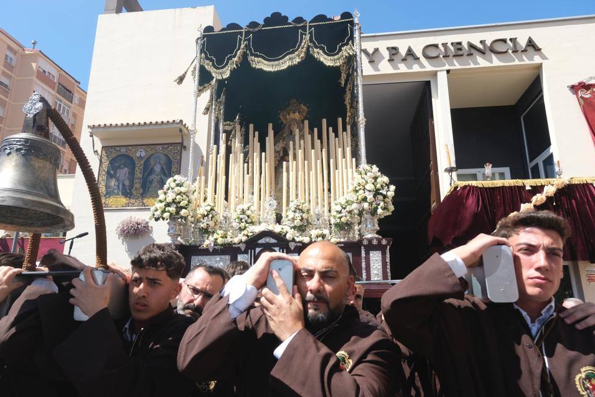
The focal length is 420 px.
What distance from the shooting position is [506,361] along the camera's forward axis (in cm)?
165

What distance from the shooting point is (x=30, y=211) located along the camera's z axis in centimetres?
234

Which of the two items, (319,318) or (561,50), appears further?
(561,50)

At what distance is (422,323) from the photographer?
1.66m

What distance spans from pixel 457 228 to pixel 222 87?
541cm

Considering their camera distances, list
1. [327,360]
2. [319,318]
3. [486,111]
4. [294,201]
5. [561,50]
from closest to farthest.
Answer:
[327,360] < [319,318] < [294,201] < [561,50] < [486,111]

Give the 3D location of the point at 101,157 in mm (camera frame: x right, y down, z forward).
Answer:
(-4628, -964, 9775)

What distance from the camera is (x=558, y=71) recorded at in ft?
29.9

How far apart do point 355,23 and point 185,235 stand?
4788 millimetres

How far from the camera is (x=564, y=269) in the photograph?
820 centimetres

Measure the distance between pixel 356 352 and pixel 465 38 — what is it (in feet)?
32.2

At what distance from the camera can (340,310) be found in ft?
6.39

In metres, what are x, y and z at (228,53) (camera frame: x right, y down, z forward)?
(-1.28, -2.70, 7.71)

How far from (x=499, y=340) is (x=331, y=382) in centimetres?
73

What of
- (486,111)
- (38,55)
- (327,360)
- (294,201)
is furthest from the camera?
(38,55)

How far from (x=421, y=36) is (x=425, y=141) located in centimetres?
249

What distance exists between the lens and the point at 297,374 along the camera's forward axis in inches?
60.8

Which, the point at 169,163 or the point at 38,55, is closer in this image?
the point at 169,163

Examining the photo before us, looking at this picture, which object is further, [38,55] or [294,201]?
[38,55]

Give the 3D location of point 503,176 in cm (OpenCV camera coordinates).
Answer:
(507, -54, 1029)

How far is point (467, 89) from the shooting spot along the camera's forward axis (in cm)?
1019

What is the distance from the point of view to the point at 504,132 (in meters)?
10.8

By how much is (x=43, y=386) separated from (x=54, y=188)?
1.05 meters
